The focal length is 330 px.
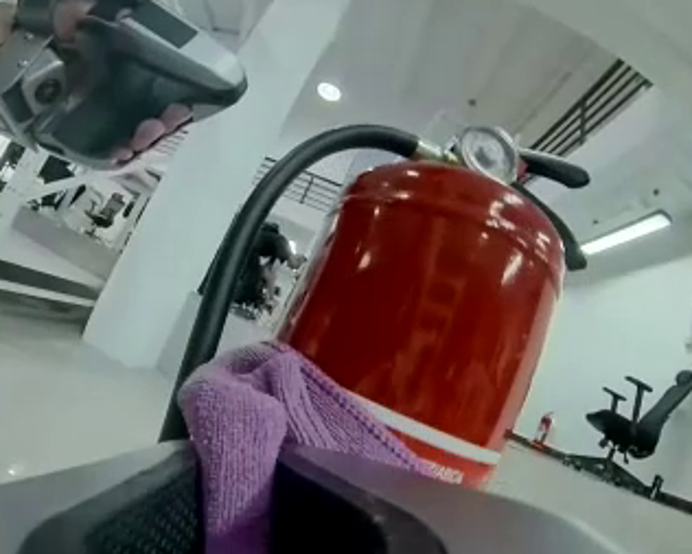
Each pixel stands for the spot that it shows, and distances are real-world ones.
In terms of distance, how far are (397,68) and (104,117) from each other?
7.228 metres

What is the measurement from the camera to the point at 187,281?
1.015 m

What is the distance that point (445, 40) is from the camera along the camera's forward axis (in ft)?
16.970

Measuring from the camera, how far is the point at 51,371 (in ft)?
1.657

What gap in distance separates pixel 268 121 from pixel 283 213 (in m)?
5.953

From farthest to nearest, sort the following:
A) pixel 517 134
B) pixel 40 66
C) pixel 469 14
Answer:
1. pixel 517 134
2. pixel 469 14
3. pixel 40 66

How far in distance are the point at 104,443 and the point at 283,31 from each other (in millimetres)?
1468

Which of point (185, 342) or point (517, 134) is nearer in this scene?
point (185, 342)

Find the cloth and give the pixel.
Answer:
[246,460]

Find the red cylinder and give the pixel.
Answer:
[436,292]

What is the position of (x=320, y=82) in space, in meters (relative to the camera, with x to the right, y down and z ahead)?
(-0.376, -4.396, 6.918)

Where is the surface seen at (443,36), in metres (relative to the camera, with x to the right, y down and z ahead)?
(1.878, -4.038, 5.101)

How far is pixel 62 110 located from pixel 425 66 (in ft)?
23.352

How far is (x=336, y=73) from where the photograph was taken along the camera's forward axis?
6.572m

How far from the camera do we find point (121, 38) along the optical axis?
0.421 feet

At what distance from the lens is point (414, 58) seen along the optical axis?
18.771ft

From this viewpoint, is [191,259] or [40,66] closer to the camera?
[40,66]

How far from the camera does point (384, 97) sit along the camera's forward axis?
6.936m

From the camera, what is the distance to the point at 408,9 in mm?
4775
